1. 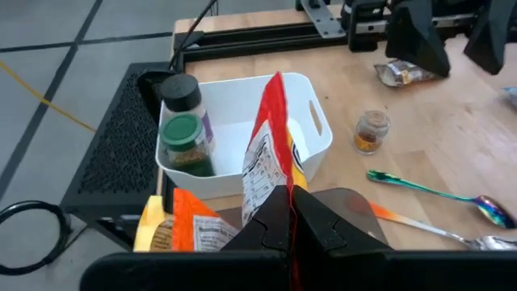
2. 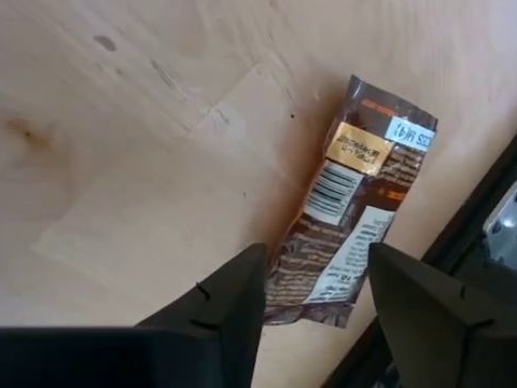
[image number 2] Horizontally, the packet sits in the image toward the right.
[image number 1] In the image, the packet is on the right.
